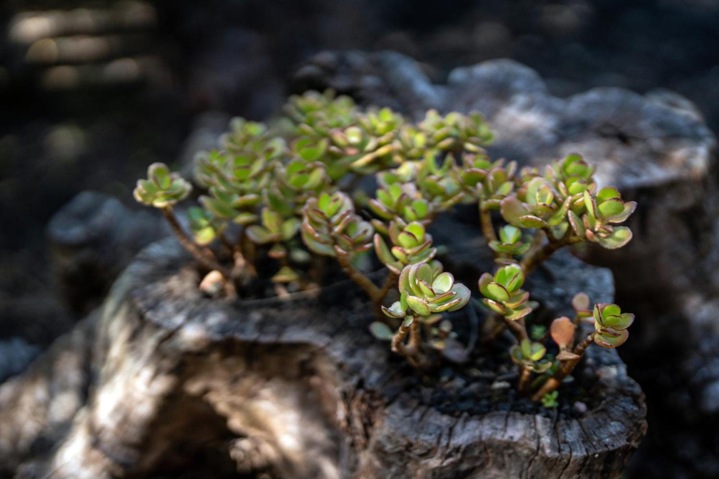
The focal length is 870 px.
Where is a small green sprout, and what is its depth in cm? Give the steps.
Location: (422, 308)
Edges: (402, 354), (440, 264)
Apparent size = sqrt((440 - 402)**2 + (354 - 264)**2) = 98 px
True size ~ 6.7 cm
Depth = focal length * true size / apparent size = 870 * 6.7 / 98 = 59.5 cm
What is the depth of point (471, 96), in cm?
99.6
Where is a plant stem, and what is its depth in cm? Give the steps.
Location: (192, 246)
Edges: (160, 209), (228, 281)
Apparent size = sqrt((228 - 160)**2 + (281 - 209)**2) = 99 px
True size ~ 8.5 cm
Depth = focal length * true size / apparent size = 870 * 8.5 / 99 = 74.7 cm
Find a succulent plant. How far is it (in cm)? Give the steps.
Location: (403, 210)
Edges: (155, 163), (630, 314)
Apparent size = sqrt((630 - 155)**2 + (314 - 163)**2) = 498 px
True size ~ 40.2 cm
Depth = focal length * true size / apparent size = 870 * 40.2 / 498 = 70.2 cm
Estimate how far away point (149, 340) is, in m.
0.743
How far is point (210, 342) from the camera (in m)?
0.723
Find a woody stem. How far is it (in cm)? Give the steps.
Location: (563, 369)
Edges: (536, 400), (595, 332)
Apparent size = sqrt((595 - 536)**2 + (400 - 332)**2) = 90 px
True size ~ 6.6 cm
Depth = focal length * true size / apparent size = 870 * 6.6 / 90 = 63.8 cm
